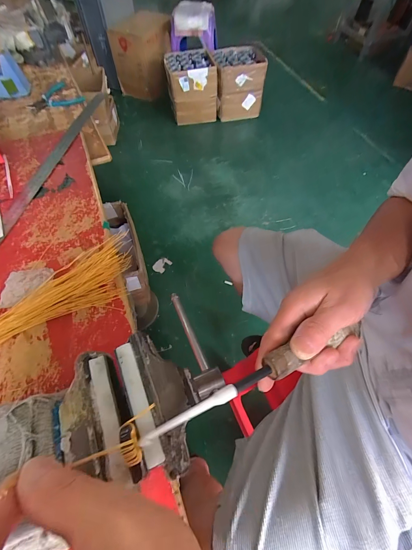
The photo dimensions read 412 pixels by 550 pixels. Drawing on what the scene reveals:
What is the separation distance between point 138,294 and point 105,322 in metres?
0.492

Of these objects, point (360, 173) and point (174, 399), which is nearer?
point (174, 399)

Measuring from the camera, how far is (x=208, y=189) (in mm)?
1636

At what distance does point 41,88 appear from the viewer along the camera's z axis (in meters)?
0.790

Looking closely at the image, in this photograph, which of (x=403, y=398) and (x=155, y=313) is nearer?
(x=403, y=398)

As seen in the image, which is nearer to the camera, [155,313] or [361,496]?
[361,496]

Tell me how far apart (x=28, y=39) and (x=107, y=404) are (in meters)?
1.244

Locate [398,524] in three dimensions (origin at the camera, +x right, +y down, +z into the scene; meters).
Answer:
(0.216, 0.279, 0.286)

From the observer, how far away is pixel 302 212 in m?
1.573

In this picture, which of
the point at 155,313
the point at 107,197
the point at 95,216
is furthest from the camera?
the point at 107,197

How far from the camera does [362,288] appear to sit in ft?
0.753

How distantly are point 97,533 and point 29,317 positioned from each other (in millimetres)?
299

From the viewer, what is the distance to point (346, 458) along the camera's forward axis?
322 millimetres

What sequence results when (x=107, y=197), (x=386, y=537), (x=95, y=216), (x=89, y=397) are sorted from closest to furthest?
1. (x=89, y=397)
2. (x=386, y=537)
3. (x=95, y=216)
4. (x=107, y=197)

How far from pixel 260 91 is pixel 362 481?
225.2 cm

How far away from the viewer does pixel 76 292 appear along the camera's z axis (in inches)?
13.61

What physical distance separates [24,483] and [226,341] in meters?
1.004

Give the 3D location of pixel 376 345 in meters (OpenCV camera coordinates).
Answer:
(0.217, 0.090, 0.326)

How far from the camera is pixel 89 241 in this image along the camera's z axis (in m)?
0.408

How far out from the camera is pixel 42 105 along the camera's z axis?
0.730 m

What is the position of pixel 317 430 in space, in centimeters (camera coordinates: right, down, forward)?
(15.4, 21.3, 35.1)

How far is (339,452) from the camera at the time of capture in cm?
32.8

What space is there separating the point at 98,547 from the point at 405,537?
0.375 metres
